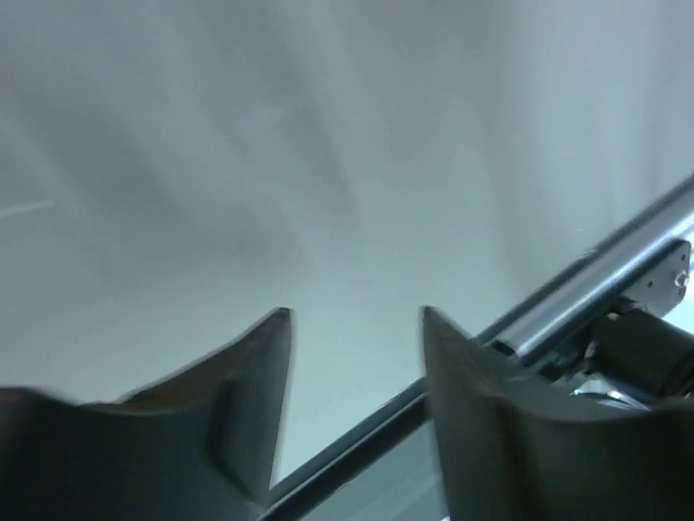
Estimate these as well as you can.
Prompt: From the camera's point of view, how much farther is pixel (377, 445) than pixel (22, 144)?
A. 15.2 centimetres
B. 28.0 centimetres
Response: A

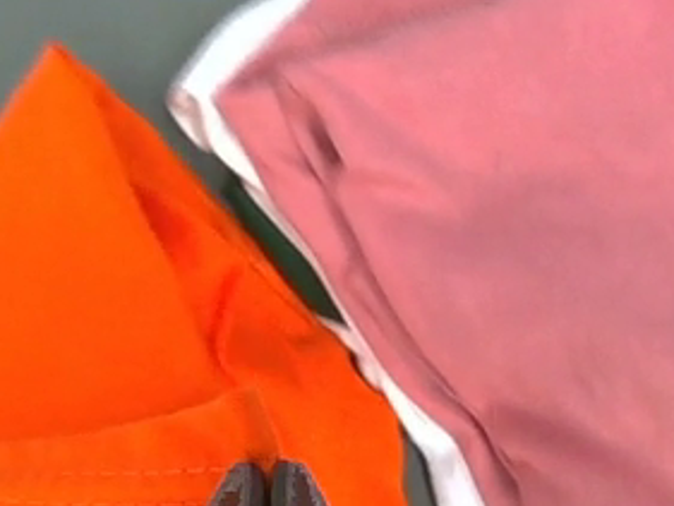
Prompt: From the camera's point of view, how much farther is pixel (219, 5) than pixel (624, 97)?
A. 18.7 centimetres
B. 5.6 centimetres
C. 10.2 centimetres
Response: B

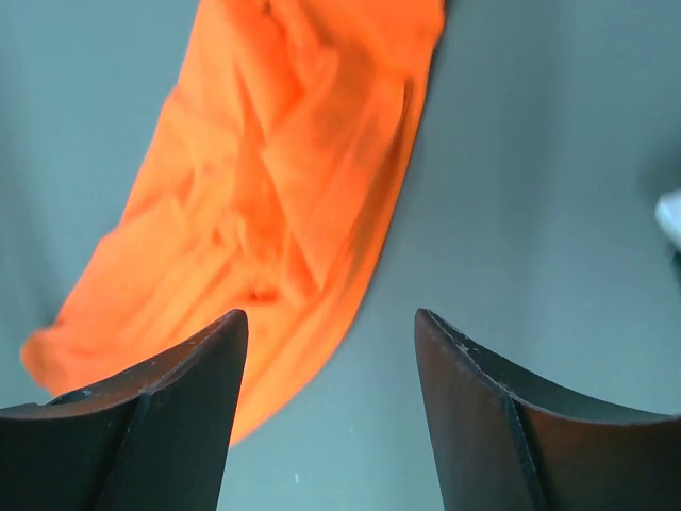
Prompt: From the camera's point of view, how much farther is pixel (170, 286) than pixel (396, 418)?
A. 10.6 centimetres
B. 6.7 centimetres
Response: B

